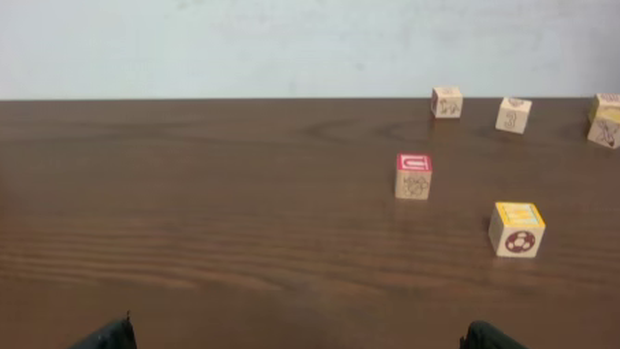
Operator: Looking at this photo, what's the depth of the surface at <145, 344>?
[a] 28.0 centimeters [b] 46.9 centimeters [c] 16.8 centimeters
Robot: a
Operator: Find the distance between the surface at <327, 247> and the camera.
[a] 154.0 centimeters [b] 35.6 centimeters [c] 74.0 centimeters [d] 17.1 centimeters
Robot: b
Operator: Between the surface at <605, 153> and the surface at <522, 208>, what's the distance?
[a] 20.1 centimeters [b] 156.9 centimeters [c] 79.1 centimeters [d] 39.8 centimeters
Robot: a
